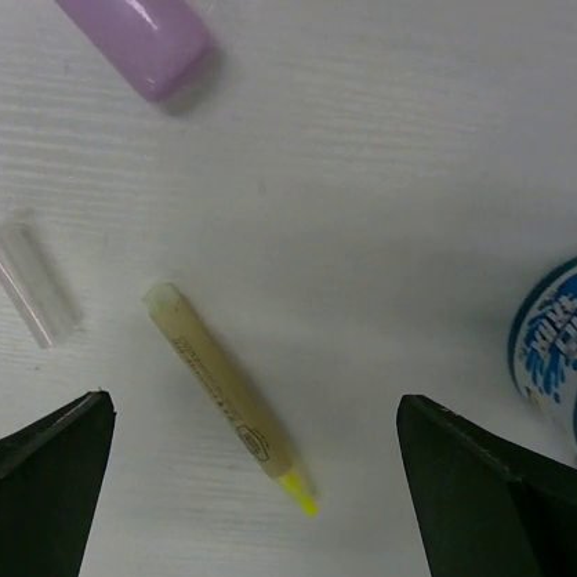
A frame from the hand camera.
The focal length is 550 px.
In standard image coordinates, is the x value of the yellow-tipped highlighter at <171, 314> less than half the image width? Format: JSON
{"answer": "yes"}
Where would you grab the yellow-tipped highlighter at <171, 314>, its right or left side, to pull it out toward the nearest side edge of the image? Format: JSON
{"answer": "left"}
